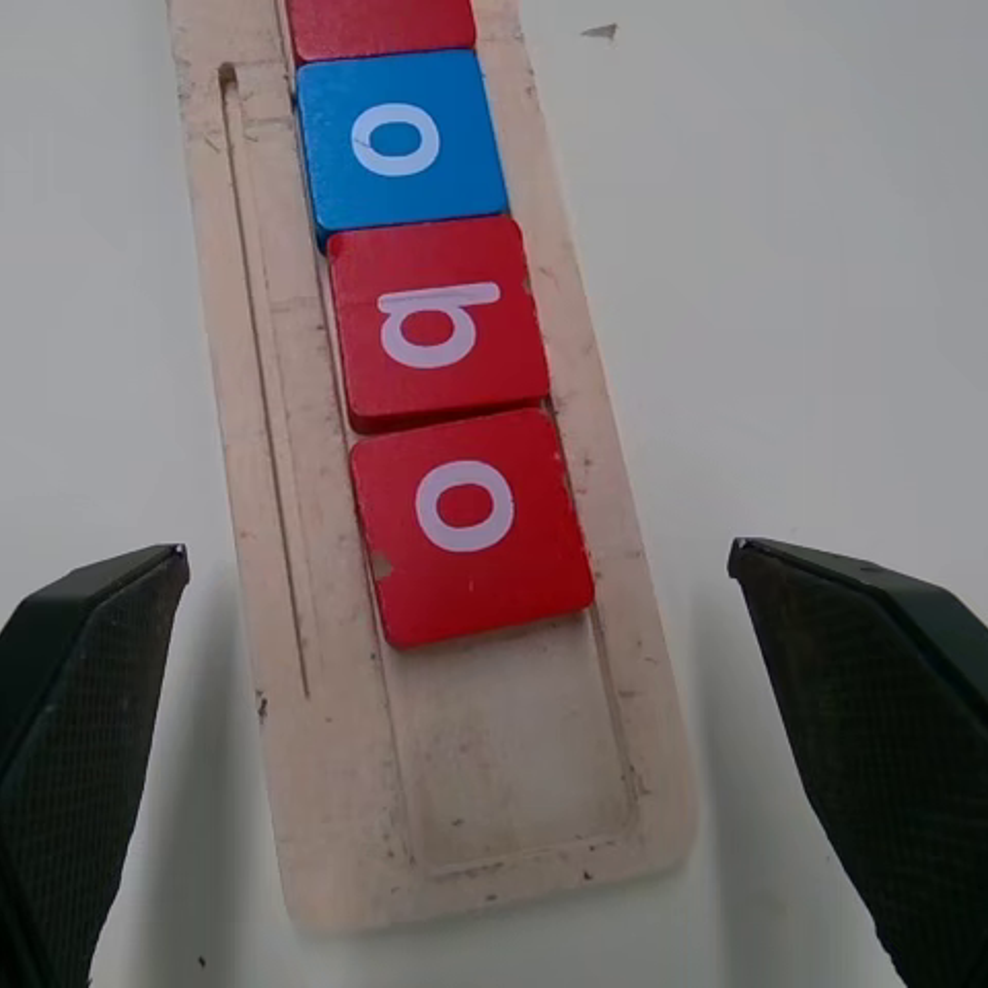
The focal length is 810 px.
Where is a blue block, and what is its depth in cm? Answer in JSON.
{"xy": [398, 128], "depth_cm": 12.1}
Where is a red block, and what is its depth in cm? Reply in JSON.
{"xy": [466, 505], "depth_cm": 10.5}
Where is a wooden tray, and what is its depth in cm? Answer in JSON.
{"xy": [495, 770], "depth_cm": 10.5}
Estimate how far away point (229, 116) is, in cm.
12.6
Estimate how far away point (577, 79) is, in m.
0.14
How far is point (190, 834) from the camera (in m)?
0.11
